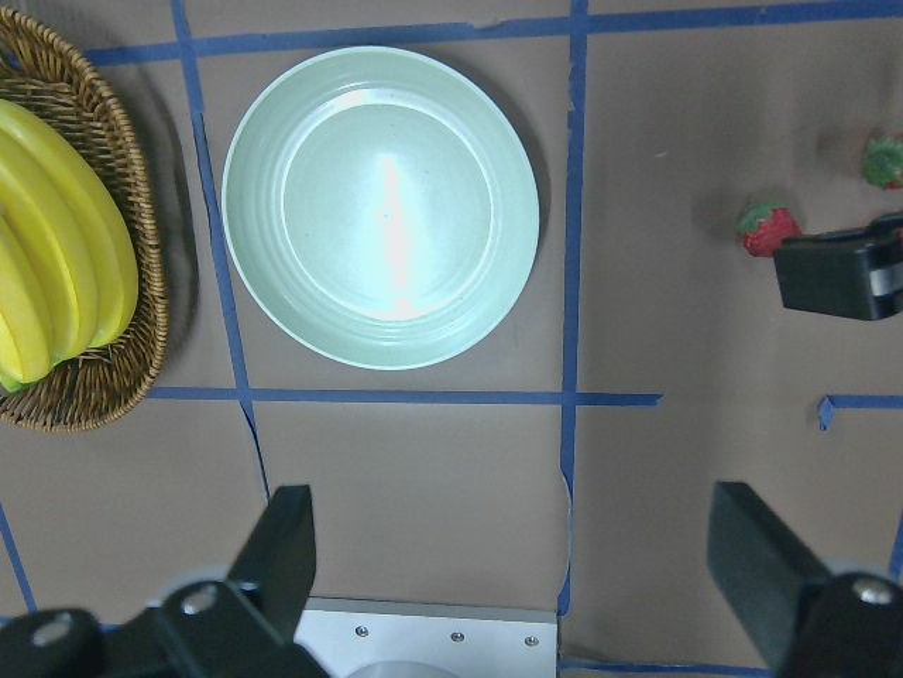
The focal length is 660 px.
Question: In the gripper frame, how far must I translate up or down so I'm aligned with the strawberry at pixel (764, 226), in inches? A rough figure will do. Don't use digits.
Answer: two inches up

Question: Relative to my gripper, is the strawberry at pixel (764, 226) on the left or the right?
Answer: right

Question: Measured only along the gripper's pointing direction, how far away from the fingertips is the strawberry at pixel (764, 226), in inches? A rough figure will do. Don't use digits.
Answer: nine inches

